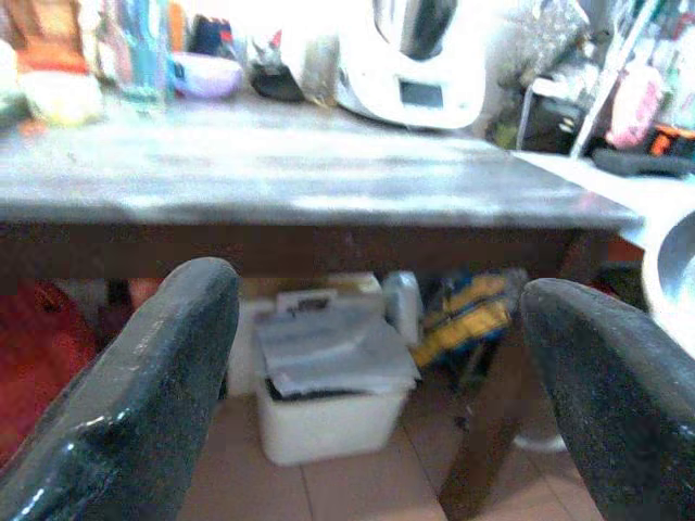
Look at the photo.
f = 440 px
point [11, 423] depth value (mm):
525
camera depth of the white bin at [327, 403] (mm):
866
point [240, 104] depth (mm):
809
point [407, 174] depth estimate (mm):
552
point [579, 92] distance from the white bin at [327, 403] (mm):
797
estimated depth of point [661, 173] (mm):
825
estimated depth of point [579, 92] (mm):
886
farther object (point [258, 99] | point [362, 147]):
point [258, 99]
